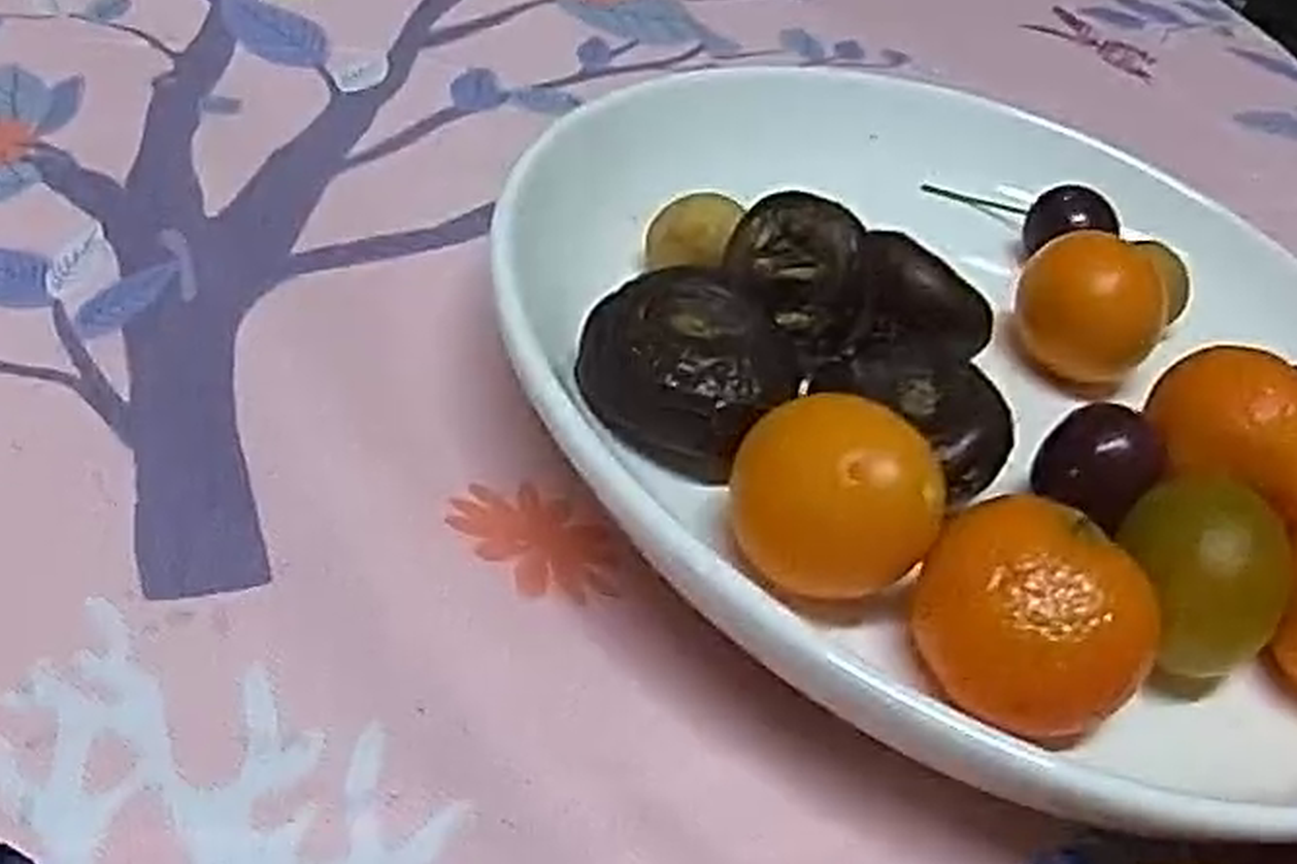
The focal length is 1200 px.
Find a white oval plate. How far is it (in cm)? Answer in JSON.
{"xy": [1235, 760], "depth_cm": 19.6}
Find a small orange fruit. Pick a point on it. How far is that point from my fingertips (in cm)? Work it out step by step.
Where the fingertips would meet: at (532, 839), depth ≈ 13.1 cm
Small orange fruit: at (837, 498), depth ≈ 18.7 cm
Forward = object depth − fingertip depth = 18.7 − 13.1 = 5.6 cm
Right of the fingertips ≈ 4.9 cm
Down from the fingertips ≈ -4.0 cm
Distance = √(forward² + right² + down²) = √(5.6² + 4.9² + (-4.0)²) = 8.4 cm
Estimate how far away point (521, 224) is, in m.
0.240
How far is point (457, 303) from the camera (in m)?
0.267
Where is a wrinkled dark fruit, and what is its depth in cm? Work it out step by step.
Location: (956, 410)
Opposite edges: (862, 350), (1003, 466)
Span in the image = √((1003 − 862)² + (466 − 350)²) = 183 px
Actual span ≈ 3.6 cm
Depth = focal length × actual span / span in the image = 1200 × 3.6 / 183 = 23.6 cm
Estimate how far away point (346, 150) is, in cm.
31.3
